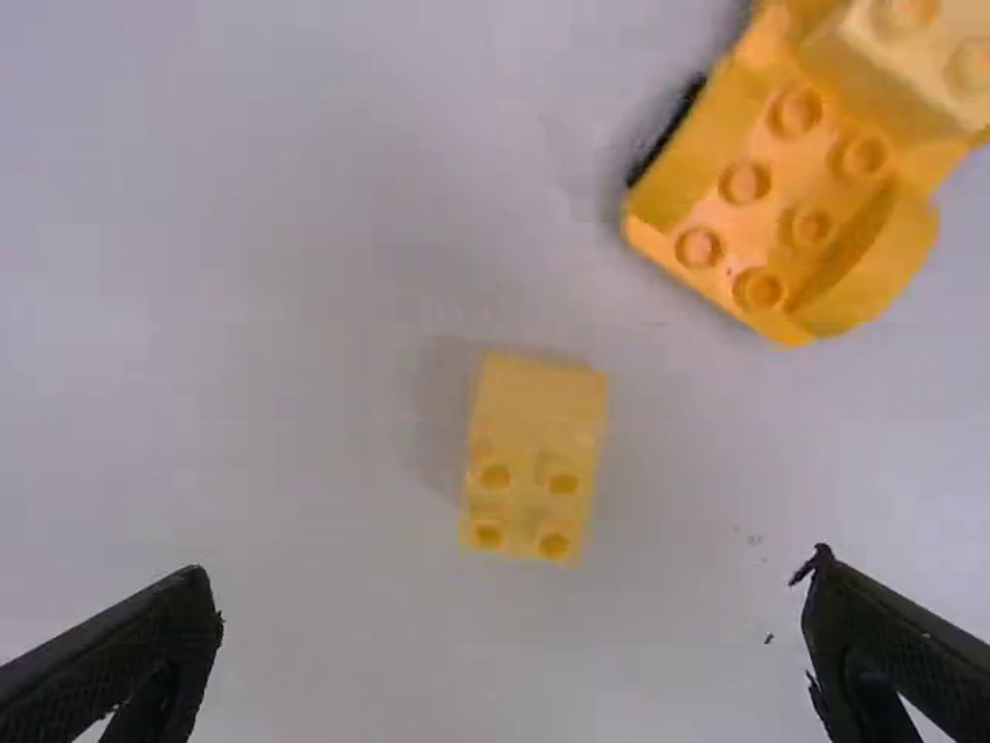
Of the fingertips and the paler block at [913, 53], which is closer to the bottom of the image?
The fingertips

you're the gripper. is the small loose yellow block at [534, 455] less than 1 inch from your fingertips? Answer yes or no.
No

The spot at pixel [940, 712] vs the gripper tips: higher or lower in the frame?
Lower

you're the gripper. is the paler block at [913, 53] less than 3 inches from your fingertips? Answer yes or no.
No

